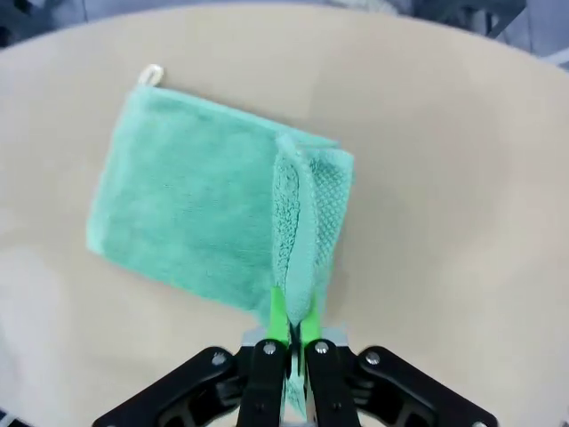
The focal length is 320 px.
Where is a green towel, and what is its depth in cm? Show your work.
Pixel: (220, 204)
Edges: (195, 293), (253, 114)
Size in the image = √((253 - 195)² + (293 - 114)²) = 188 px
True size ≈ 17.2 cm
Depth = focal length · true size / size in the image = 320 · 17.2 / 188 = 29.3 cm
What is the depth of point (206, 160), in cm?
27.3
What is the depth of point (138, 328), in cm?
30.9
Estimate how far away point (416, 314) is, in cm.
29.7
